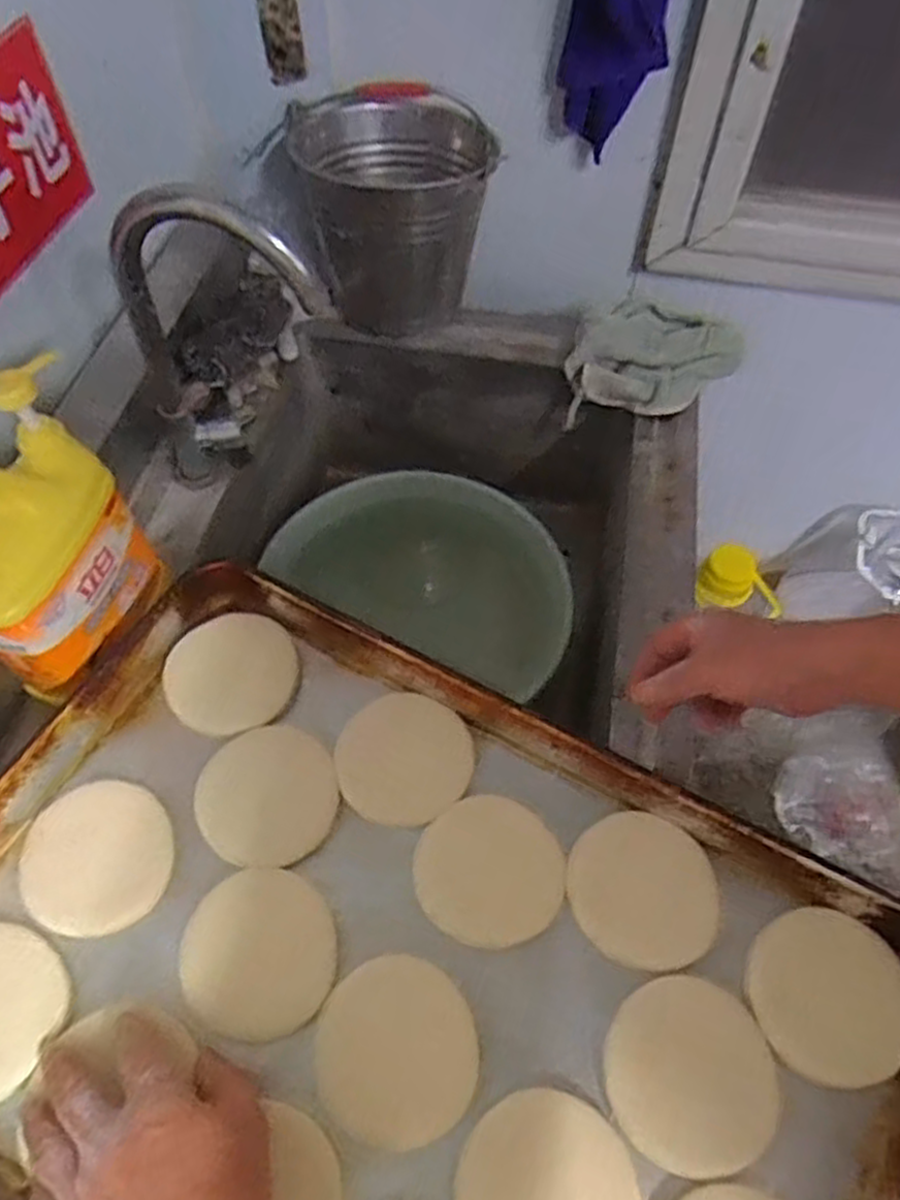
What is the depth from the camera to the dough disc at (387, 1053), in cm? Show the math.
Edges: (396, 954), (396, 1153)
Physical size across the line of sight ≈ 12.1 cm
Size in the image = 1153 - 954 = 199 px
Focal length ≈ 780 px
Depth = focal length * physical size / size in the image = 780 * 12.1 / 199 = 47.4 cm
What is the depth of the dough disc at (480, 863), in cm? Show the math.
Edges: (489, 795), (489, 949)
Physical size across the line of sight ≈ 10.6 cm
Size in the image = 949 - 795 = 154 px
Depth = focal length * physical size / size in the image = 780 * 10.6 / 154 = 53.7 cm
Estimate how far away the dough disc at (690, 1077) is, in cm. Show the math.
Edges: (690, 975), (690, 1180)
Physical size across the line of sight ≈ 12.5 cm
Size in the image = 1180 - 975 = 205 px
Depth = focal length * physical size / size in the image = 780 * 12.5 / 205 = 47.6 cm
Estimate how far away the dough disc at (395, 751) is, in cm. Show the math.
Edges: (333, 758), (475, 758)
Physical size across the line of sight ≈ 10.6 cm
Size in the image = 475 - 333 = 142 px
Depth = focal length * physical size / size in the image = 780 * 10.6 / 142 = 58.2 cm
